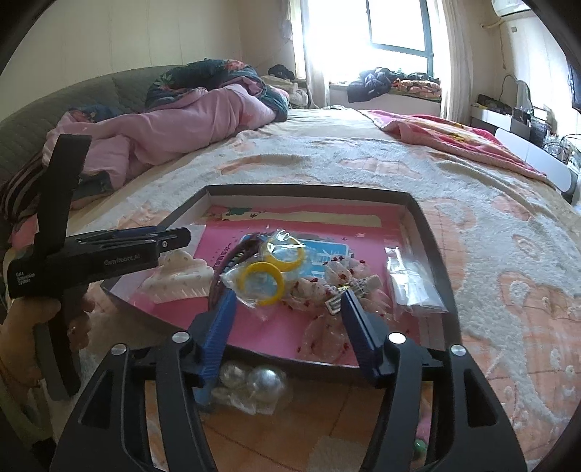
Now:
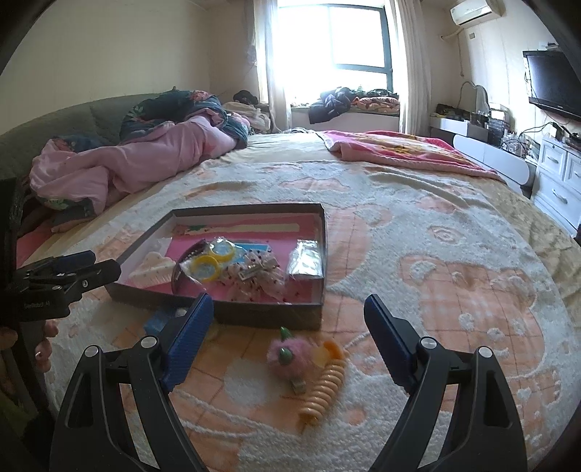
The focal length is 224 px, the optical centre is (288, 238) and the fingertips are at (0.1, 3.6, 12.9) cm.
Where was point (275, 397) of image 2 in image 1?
out of view
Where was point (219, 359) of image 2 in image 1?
[297, 441]
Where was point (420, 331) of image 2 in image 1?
[525, 375]
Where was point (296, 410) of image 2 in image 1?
out of view
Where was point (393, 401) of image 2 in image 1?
out of view
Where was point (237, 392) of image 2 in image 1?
out of view
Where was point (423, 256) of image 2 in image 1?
[517, 274]
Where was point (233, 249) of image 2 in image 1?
[302, 252]
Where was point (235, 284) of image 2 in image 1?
[320, 318]
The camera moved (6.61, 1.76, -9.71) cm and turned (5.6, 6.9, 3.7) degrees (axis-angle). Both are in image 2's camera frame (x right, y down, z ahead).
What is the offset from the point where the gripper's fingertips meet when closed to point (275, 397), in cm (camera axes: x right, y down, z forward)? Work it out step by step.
Match in image 1: out of view, so can't triangulate
Depth ≈ 14.3 cm
Right of the camera ≈ -1.0 cm
Down from the camera ≈ 12.4 cm
Offset = (right, down, depth) - fingertips = (-1.0, 12.4, 14.3) - (0.1, 3.6, 12.9) = (-1.1, 8.8, 1.4) cm
Between the fingers? no
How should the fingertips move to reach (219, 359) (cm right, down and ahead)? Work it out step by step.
Match in image 1: (297, 441)
Lens distortion: too large to triangulate
Depth ≈ 17.8 cm
Right of the camera ≈ -6.4 cm
Down from the camera ≈ 11.2 cm
Offset = (right, down, depth) - fingertips = (-6.4, 11.2, 17.8) - (0.1, 3.6, 12.9) = (-6.5, 7.6, 4.9) cm
Between the fingers? no
